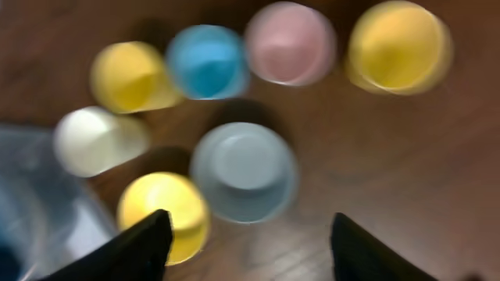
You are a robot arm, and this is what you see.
[request] How much approach distance remains between the fingertips and the grey bowl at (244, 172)? Measure in metres. Use a full sentence.
[reply] The gripper's remaining advance to be level with the grey bowl is 0.219 m.
[request] How far do I need to slide sideways to line up with the grey bowl? Measure in metres. Use a full sentence.
[reply] The arm's lateral step to align the jaws with the grey bowl is 0.006 m to the left.
